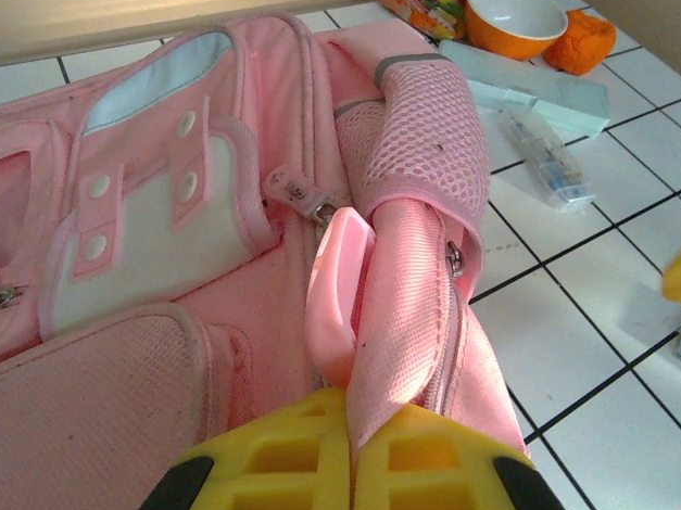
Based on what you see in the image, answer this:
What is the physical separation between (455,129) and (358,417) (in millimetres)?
95

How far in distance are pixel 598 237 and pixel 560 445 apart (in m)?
0.200

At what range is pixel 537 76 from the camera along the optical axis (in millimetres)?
474

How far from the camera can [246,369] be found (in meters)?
0.146

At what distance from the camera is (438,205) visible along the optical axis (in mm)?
114

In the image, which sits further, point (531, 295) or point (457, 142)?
point (531, 295)

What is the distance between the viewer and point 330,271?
0.091 meters

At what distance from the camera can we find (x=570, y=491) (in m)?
0.274

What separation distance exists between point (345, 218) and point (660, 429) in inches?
13.21

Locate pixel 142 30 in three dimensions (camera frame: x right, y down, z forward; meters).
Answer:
(-0.213, -0.242, 0.458)

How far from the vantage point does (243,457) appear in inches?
2.51

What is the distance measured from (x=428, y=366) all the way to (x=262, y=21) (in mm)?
196

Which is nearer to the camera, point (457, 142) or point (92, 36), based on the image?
point (457, 142)

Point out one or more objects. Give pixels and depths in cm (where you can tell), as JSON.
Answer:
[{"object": "backpack", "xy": [156, 209]}, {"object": "pencil case", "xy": [537, 88], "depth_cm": 46.1}]

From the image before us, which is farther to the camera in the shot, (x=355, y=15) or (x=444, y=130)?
(x=355, y=15)

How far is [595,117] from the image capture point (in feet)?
1.482

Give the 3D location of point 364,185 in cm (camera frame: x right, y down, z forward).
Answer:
(0.7, -2.0, 12.1)

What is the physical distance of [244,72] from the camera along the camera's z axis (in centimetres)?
19.5
